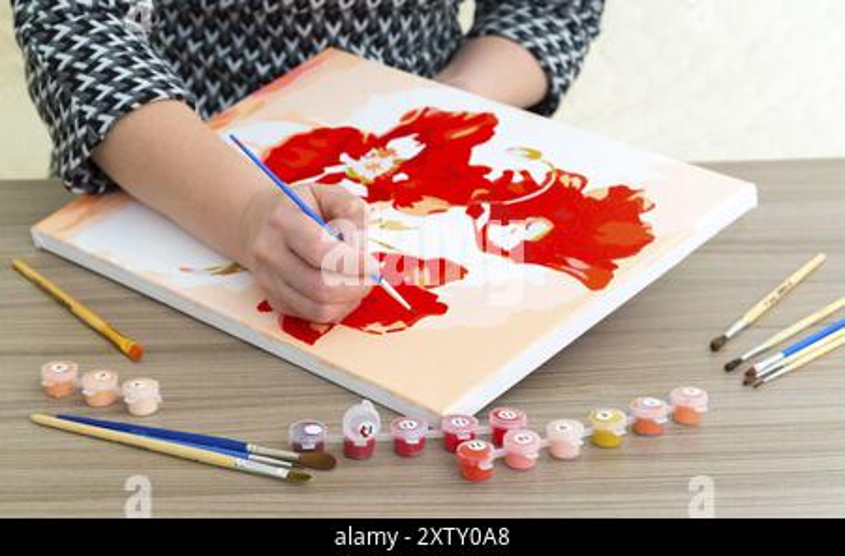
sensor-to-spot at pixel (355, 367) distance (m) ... 1.48
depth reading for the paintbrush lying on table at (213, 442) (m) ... 1.42
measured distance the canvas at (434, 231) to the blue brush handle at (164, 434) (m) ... 0.30
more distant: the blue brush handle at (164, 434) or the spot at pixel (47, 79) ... spot at pixel (47, 79)
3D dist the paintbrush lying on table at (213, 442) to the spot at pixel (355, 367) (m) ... 0.12
